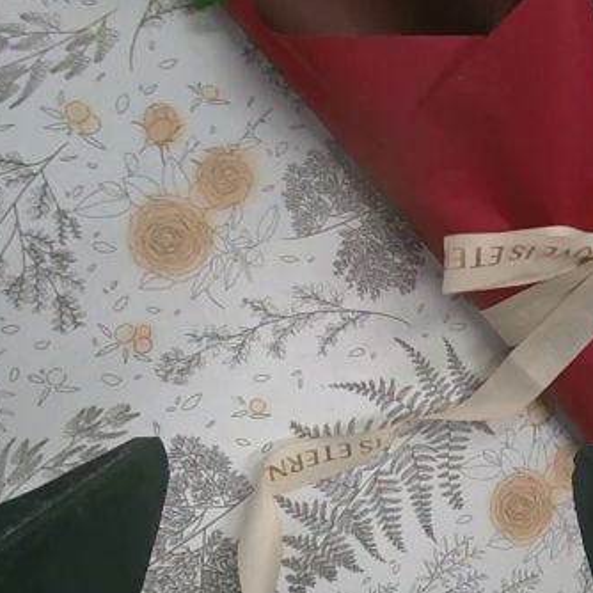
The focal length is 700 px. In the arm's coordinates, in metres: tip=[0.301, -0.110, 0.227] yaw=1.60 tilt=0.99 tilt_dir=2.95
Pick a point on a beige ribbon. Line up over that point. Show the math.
Beige ribbon: at (583, 276)
Where the gripper would land: (237, 437)
Offset right in the picture ≈ 0.151 m
Offset up in the picture ≈ 0.078 m
Picture right, in the arm's axes = (cos(yaw), sin(yaw)) = (cos(1.60), sin(1.60)) = (-0.029, 1.000)
Picture up, in the arm's axes = (-sin(yaw), cos(yaw)) = (-1.000, -0.029)
Move = offset right · picture right + offset up · picture up = 0.151 · (-0.029, 1.000) + 0.078 · (-1.000, -0.029) = (-0.082, 0.149) m
Goal = tip + move = (0.301, -0.110) + (-0.082, 0.149) = (0.219, 0.039) m
Length of the move = √((-0.082)² + 0.149²) = 0.170 m
Lined up already (within 0.02 m)? 0.170 ≥ 0.02, so no
